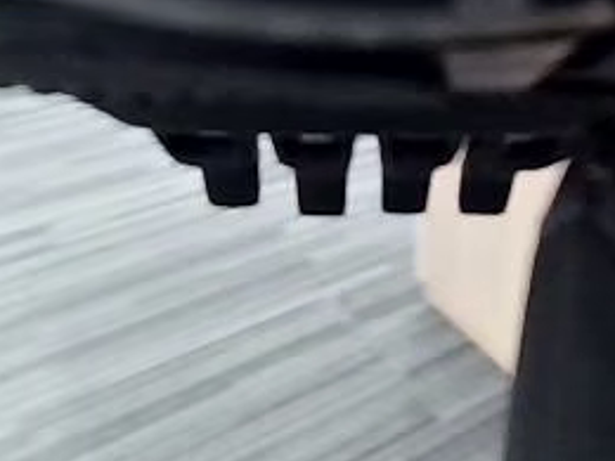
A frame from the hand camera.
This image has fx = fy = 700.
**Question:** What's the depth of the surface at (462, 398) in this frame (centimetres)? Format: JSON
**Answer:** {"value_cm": 91.7}

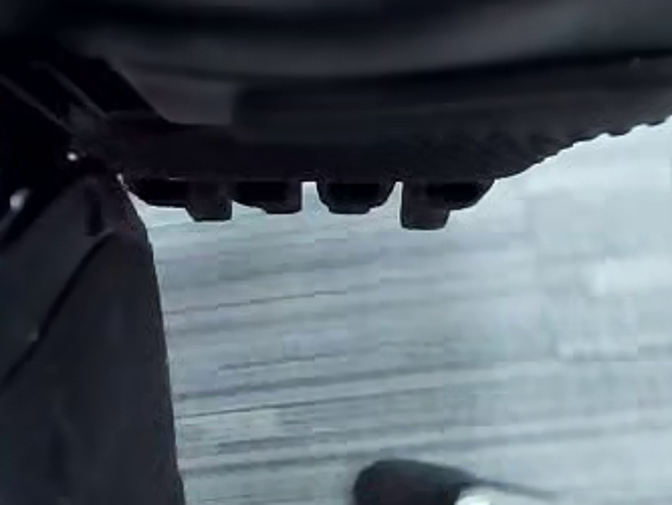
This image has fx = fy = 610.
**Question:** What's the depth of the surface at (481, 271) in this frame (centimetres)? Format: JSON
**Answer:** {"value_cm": 65.9}

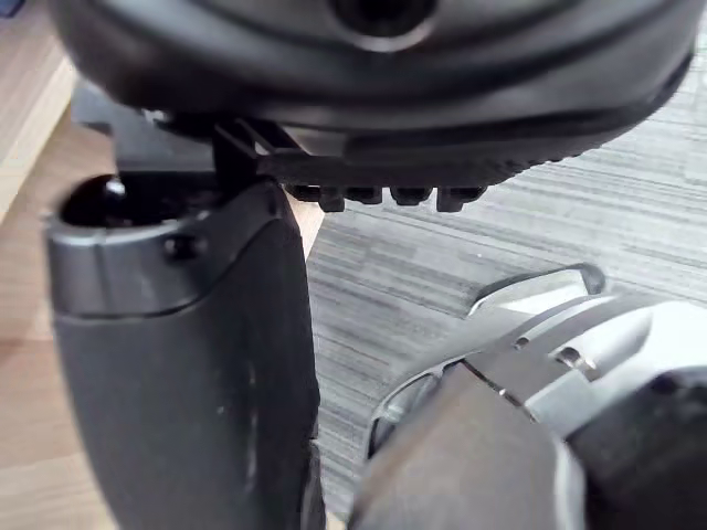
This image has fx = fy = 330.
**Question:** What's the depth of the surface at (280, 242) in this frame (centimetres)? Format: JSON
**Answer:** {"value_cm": 6.6}

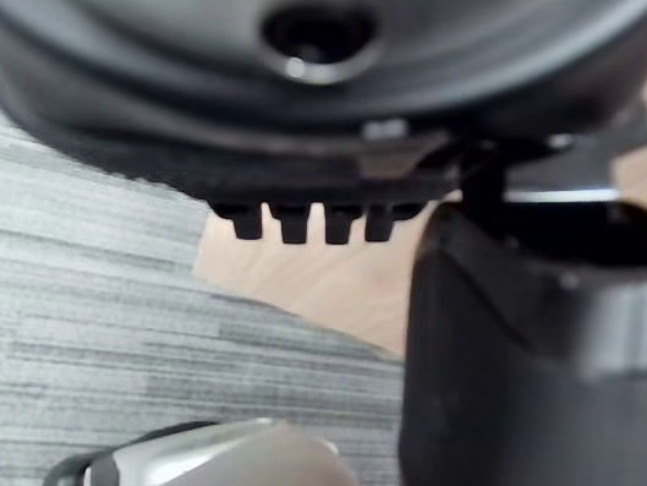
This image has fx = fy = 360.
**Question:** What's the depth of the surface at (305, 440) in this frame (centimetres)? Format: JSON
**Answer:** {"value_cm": 14.0}

